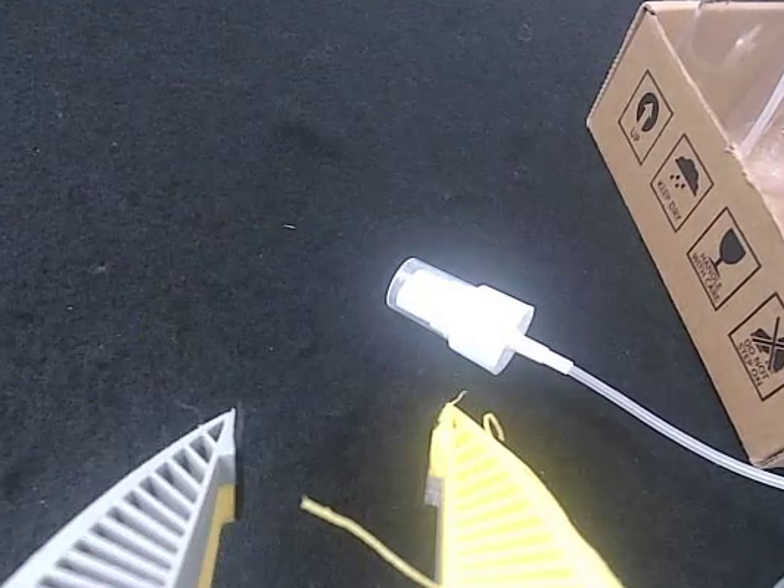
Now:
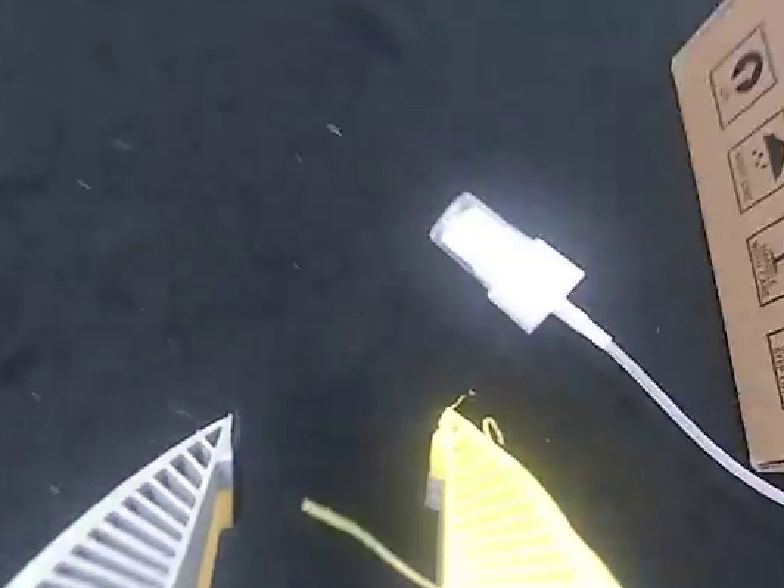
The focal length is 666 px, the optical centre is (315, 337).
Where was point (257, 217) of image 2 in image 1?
[224, 307]
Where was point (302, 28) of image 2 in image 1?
[250, 150]
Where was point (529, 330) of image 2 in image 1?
[495, 371]
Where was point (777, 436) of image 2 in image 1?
[765, 428]
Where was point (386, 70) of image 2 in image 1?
[328, 170]
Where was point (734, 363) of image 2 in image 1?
[709, 371]
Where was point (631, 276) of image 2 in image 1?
[586, 307]
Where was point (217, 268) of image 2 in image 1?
[191, 357]
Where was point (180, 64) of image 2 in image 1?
[145, 194]
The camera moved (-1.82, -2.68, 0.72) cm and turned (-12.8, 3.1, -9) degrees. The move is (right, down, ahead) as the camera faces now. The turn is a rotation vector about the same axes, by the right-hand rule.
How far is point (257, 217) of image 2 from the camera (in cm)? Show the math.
Match in image 1: (224, 307)
Lens distortion: small
With the camera's turn undone = (224, 307) rotated by (12.8, -3.1, 9) degrees = (201, 136)
Shift in y = 136 - 217 = -81 px
Pixels from centre = 136 - 337 = -201 px
Depth = (focal length * move down - pixels from centre * move ahead) / shift = (666 * (-2.68) - (-201) * 0.72) / (-81) = (-1784.88 - (-144.72)) / (-81) = -1640.16 / (-81) = 20.2 cm
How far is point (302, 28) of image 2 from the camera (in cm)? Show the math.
Match in image 1: (250, 150)
Lens distortion: small
With the camera's turn undone = (250, 150) rotated by (12.8, -3.1, 9) degrees = (251, -38)
Shift in y = -38 - 28 = -66 px
Pixels from centre = -38 - 337 = -375 px
Depth = (focal length * move down - pixels from centre * move ahead) / shift = (666 * (-2.68) - (-375) * 0.72) / (-66) = (-1784.88 - (-270)) / (-66) = -1514.88 / (-66) = 23.0 cm
